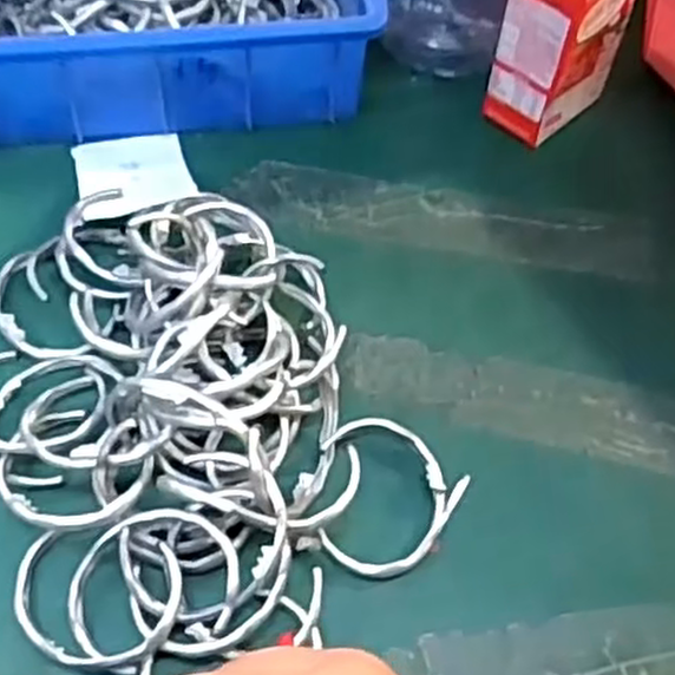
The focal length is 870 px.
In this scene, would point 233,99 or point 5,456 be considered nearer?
point 5,456

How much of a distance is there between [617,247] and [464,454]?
15.7 centimetres

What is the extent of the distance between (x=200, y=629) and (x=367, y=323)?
16.4 centimetres

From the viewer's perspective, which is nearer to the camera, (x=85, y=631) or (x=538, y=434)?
(x=85, y=631)

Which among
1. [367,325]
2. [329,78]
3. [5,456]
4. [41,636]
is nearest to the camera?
[41,636]

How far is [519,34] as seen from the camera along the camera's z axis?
45.3 centimetres

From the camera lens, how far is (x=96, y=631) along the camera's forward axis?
1.100ft

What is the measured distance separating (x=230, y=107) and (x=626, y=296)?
0.234m

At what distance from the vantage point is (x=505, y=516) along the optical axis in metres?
0.371

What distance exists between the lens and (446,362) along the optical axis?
41.3cm

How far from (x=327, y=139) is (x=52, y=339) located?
7.67 inches

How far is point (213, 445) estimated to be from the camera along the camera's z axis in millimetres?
367

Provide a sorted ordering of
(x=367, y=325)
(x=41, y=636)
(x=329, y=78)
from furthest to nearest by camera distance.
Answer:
(x=329, y=78)
(x=367, y=325)
(x=41, y=636)

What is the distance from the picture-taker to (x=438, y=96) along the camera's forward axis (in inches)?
20.22

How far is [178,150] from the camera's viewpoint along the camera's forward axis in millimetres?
478

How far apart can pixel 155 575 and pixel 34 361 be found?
0.393 feet

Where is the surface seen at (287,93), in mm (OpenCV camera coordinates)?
(-28, -134, 476)

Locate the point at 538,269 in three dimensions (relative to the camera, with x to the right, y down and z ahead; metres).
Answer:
(0.104, -0.035, 0.448)

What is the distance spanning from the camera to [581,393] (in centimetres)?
40.8

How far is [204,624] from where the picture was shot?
33.1 cm

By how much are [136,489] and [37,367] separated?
8.5 centimetres

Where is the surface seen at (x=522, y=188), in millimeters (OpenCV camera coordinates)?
(102, -83, 481)

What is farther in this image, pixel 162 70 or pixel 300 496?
pixel 162 70
